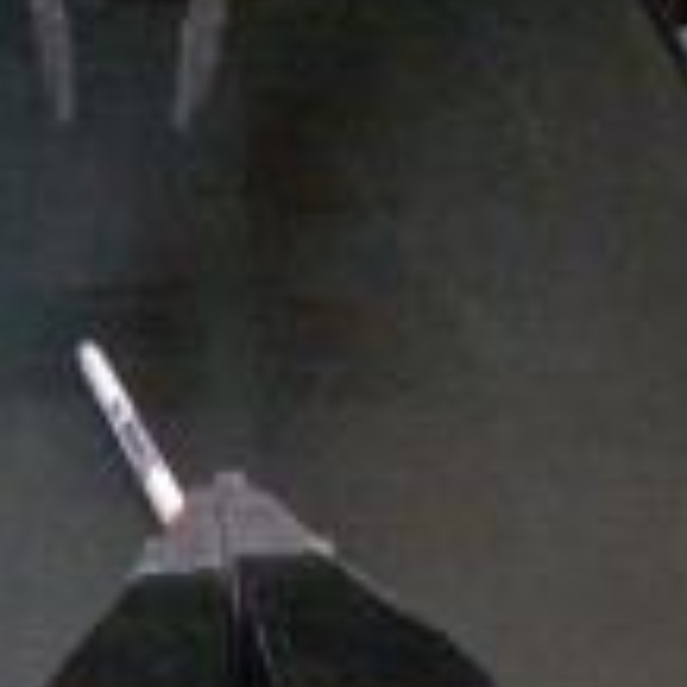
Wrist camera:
Which is the more distant of point (x=406, y=576) and point (x=255, y=330)? Point (x=255, y=330).
What is the distance between the camera and point (x=324, y=248)? Give it in cm. 49.4 cm.
Depth comparison between point (x=595, y=482) and point (x=438, y=179): which is farther? Point (x=438, y=179).
How far does the camera sit from point (x=368, y=129)? Give it in cm. 56.0 cm.
Please determine how far apart point (x=595, y=482) and point (x=438, y=179) are. Give it in cm. 16.5 cm.
Depth reading at point (x=507, y=204)? Give it in cm. 53.6 cm.
